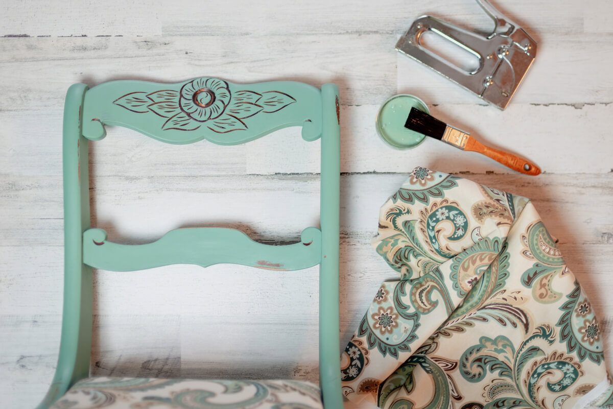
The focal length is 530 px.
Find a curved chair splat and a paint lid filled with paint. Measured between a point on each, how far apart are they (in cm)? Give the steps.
Curved chair splat: at (200, 251), depth ≈ 77.6 cm
Paint lid filled with paint: at (398, 121), depth ≈ 84.4 cm
Gap across the image ≈ 36.1 cm
Depth gap = 84.4 − 77.6 = 6.8 cm
Distance = √(gap across the image² + depth gap²) = √(36.1² + 6.8²) = 36.7 cm
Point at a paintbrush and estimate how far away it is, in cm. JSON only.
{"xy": [465, 141], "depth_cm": 81.9}
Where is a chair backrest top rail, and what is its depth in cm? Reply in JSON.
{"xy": [202, 110], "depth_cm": 78.9}
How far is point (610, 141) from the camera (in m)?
0.858
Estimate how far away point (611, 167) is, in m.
0.861
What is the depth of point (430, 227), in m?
0.798
